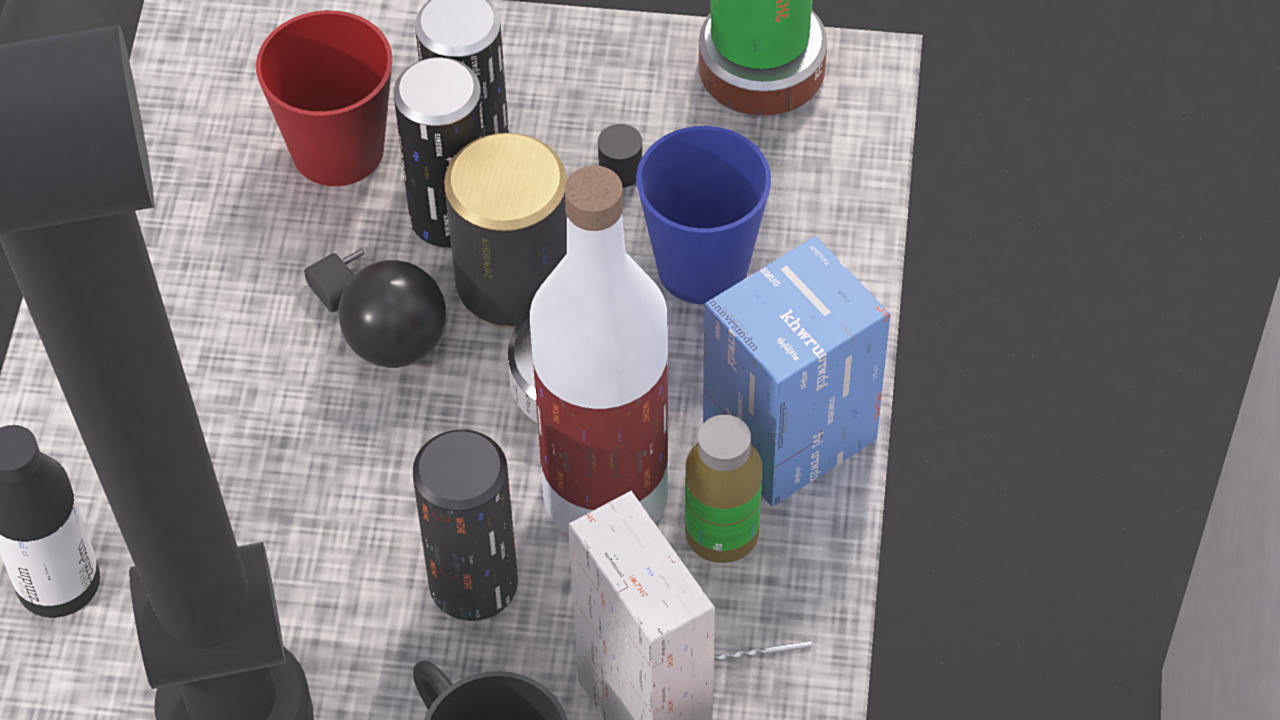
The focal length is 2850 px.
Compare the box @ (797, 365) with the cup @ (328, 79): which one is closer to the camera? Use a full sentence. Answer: The nearer to the camera, of the box @ (797, 365) and the cup @ (328, 79), is the box.
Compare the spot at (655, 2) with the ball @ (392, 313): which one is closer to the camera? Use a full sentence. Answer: The nearer to the camera, of the spot at (655, 2) and the ball @ (392, 313), is the ball @ (392, 313).
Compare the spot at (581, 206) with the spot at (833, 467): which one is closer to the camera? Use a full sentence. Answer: The nearer to the camera, of the spot at (581, 206) and the spot at (833, 467), is the spot at (581, 206).
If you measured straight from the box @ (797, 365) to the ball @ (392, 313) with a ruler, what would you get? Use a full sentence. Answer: Going straight from the box @ (797, 365) to the ball @ (392, 313) covers 0.27 m.
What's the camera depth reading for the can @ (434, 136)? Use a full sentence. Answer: The camera sees the can @ (434, 136) at a depth of 1.73 m.
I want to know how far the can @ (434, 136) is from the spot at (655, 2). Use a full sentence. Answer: The distance from the can @ (434, 136) to the spot at (655, 2) is 1.40 m.
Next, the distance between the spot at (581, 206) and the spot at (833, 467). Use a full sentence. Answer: Measured point to point, the spot at (581, 206) and the spot at (833, 467) are 0.33 m apart.
